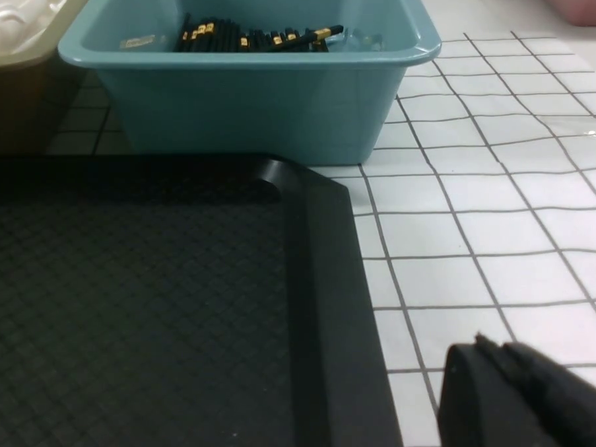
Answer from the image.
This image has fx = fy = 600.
Question: How far is the point at (282, 338) from me, looking through this camera, in millimeters?
Answer: 290

Question: How far is the point at (61, 187) from me, looking through this camera, in millimeters?
Answer: 394

Question: How far is the point at (176, 34) from me, looking through this camera, in millimeters?
Answer: 589

Question: How far is the point at (455, 322) from me, looking through this camera, in millimeters?
Answer: 306

Question: How far is the point at (396, 273) from me, looking through this camera, in millimeters?
Answer: 335

